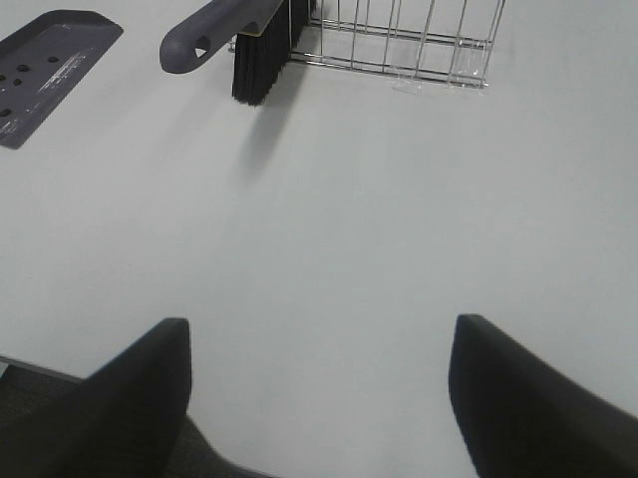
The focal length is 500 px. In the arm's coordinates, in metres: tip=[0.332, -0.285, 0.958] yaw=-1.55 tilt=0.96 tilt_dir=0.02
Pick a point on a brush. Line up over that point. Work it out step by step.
Brush: at (211, 27)
Spot straight below the gripper: below the image
Offset right in the image ~ -0.070 m
Offset up in the image ~ 0.263 m
Image right, in the arm's axes = (cos(yaw), sin(yaw)) = (cos(-1.55), sin(-1.55)) = (0.021, -1.000)
Image up, in the arm's axes = (-sin(yaw), cos(yaw)) = (1.000, 0.021)
Move = offset right * image right + offset up * image up = -0.070 * (0.021, -1.000) + 0.263 * (1.000, 0.021) = (0.262, 0.076) m
Target = tip + move = (0.332, -0.285) + (0.262, 0.076) = (0.594, -0.209) m
Length of the move = sqrt(0.262**2 + 0.076**2) = 0.273 m
Lined up to begin with (within 0.02 m)? 0.273 >= 0.02, so no
